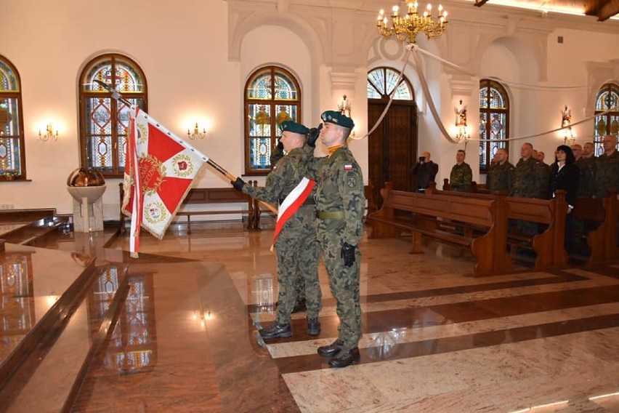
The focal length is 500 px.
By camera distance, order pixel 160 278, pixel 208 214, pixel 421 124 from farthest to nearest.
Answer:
pixel 421 124 > pixel 208 214 > pixel 160 278

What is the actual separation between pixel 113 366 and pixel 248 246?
4.54 m

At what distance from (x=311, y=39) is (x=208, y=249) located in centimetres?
534

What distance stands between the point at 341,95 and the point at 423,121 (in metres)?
2.59

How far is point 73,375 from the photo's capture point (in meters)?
2.70

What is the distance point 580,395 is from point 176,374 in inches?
90.1

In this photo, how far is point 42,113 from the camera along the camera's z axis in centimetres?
912

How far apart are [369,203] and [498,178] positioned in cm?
263

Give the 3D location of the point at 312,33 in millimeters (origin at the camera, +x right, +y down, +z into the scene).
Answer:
(52, -3513, 10258)

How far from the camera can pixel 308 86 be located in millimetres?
10844

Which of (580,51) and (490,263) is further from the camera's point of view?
(580,51)

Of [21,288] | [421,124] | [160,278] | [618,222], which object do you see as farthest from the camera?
[421,124]

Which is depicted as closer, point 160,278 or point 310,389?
point 310,389

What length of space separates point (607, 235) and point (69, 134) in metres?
8.85

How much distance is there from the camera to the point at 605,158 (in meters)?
7.35

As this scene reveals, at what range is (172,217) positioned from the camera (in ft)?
13.5

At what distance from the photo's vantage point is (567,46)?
40.0 feet

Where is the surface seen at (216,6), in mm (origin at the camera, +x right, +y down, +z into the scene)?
(-1791, -3826, 9664)

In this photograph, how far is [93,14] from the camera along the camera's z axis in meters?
9.17

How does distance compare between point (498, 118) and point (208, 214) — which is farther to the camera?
point (498, 118)

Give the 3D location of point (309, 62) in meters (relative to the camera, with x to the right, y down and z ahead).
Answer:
(-0.01, -3.07, 10.79)

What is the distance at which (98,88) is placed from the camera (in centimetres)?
962

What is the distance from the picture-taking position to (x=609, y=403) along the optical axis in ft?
8.82
